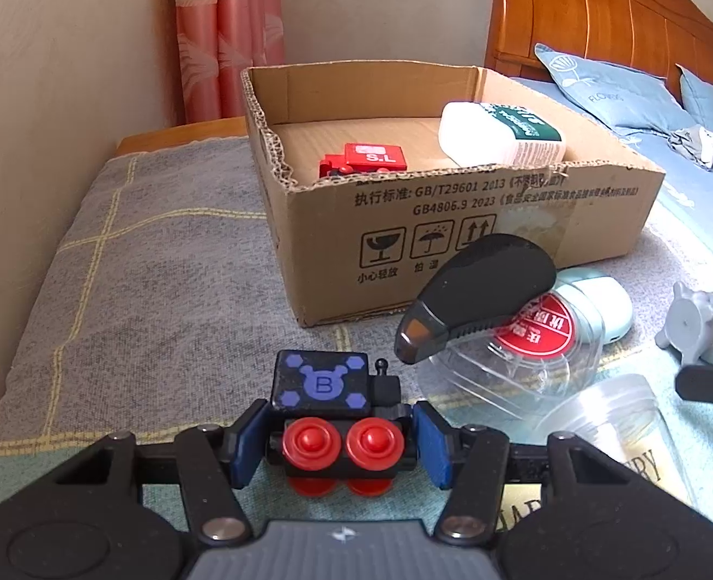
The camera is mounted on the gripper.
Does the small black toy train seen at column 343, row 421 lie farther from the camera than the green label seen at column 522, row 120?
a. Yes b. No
b
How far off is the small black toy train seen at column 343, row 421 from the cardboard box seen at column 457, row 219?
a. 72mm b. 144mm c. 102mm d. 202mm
c
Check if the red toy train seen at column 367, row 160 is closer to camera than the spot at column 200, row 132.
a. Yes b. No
a
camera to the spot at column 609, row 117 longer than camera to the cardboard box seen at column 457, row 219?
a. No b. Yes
b
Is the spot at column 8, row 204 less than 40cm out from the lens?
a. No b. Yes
b
